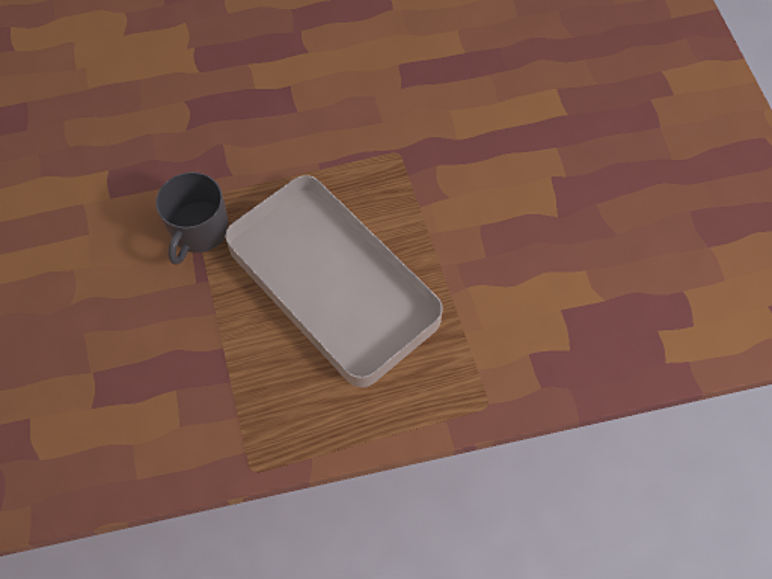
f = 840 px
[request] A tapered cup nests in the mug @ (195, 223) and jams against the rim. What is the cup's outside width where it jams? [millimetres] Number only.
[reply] 83
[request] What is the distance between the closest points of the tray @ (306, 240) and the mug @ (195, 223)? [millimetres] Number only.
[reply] 9
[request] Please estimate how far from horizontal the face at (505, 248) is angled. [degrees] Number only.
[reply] 0
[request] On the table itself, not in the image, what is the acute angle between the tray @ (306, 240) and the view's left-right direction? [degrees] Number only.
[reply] 48
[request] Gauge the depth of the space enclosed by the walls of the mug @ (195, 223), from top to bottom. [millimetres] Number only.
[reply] 66
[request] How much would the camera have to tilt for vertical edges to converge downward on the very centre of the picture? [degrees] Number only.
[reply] 26
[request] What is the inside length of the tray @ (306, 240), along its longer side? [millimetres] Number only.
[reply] 286
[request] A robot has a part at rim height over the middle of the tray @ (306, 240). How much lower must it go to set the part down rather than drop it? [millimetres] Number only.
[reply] 33
